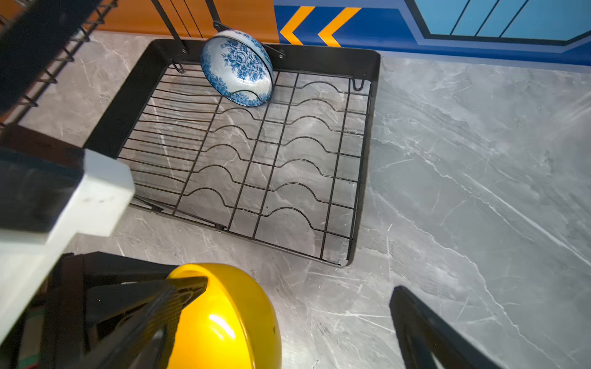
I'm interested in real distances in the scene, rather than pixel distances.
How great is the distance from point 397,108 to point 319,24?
22.1cm

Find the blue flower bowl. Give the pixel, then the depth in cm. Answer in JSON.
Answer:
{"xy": [238, 65], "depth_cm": 35.7}

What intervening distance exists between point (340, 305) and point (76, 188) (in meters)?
0.266

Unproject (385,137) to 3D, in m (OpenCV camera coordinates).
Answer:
(0.152, -0.059, 0.324)

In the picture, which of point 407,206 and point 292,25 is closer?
point 407,206

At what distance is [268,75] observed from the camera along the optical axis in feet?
1.115

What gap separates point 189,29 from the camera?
1.643 feet

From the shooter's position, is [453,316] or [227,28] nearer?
[453,316]

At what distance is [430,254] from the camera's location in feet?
0.849

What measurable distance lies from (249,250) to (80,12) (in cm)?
26.1

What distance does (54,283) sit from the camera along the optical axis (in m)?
0.119

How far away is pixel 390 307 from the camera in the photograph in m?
0.098

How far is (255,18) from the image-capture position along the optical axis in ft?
1.421

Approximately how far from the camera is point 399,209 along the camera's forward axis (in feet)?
0.928

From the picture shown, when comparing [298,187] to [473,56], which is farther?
[473,56]

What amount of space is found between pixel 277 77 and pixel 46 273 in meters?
0.362

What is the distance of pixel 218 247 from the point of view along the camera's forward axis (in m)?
0.299

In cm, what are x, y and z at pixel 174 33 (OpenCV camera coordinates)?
(-19.6, -23.4, 35.7)
